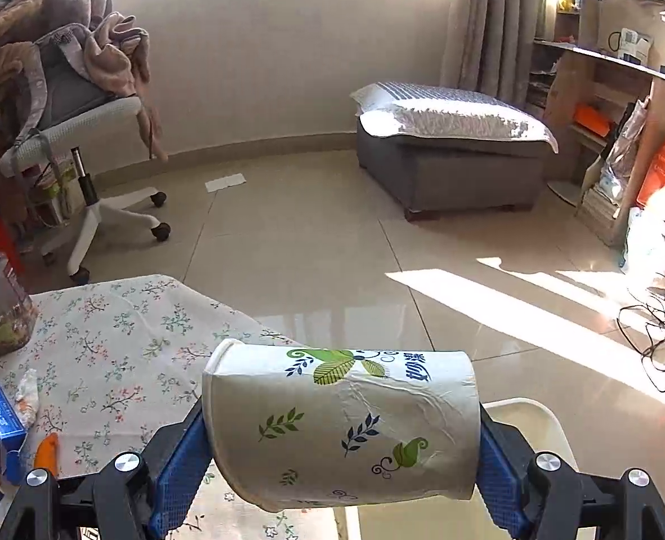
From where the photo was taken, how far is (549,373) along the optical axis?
24.08 inches

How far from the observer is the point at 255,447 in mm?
85

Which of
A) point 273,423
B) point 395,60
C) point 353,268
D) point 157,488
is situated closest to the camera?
point 157,488

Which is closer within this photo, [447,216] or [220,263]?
[220,263]

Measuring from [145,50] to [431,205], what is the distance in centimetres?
108.5

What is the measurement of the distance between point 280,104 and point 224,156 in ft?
1.245

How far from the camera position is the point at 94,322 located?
0.410 metres

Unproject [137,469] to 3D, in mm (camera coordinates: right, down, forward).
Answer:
(-47, 46, 62)

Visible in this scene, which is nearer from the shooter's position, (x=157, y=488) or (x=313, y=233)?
(x=157, y=488)

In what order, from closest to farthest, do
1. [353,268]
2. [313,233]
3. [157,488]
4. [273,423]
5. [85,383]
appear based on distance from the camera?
[157,488]
[273,423]
[85,383]
[353,268]
[313,233]

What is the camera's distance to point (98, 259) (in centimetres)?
101.9

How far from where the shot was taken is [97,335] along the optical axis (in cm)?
39.0

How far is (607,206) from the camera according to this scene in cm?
99.6

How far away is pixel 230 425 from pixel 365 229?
1.005 meters

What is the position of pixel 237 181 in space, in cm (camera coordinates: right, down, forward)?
(-40.9, -39.1, 144.1)

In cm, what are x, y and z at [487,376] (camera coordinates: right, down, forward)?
(31.0, 20.9, 62.2)

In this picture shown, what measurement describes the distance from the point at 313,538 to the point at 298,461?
188 mm

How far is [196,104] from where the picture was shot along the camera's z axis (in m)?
1.498

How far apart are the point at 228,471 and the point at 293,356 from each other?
0.131 ft

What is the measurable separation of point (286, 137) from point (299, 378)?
1.722 m

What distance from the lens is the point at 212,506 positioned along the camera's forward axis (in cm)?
22.3

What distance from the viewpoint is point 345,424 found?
0.085 metres

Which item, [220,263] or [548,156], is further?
[548,156]
